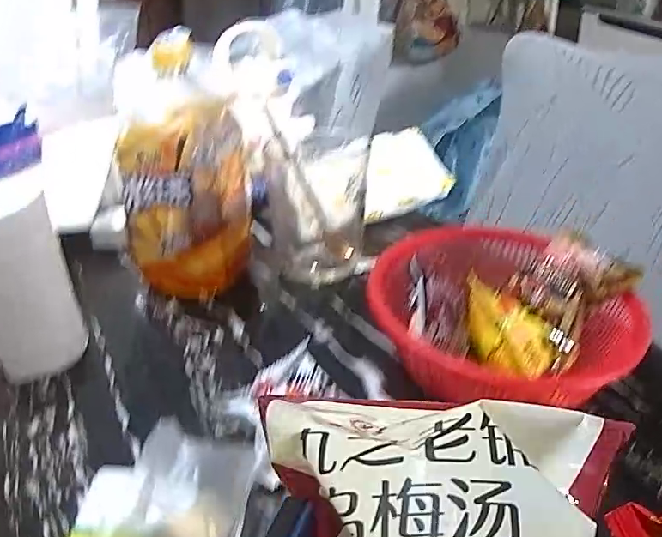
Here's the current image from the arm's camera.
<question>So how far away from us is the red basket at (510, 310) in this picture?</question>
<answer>296 mm.</answer>
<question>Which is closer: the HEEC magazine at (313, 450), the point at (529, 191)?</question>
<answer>I can't spot any HEEC magazine.</answer>
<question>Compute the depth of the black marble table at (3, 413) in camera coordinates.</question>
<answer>318 mm.</answer>
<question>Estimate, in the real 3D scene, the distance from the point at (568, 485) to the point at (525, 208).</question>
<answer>648 mm.</answer>
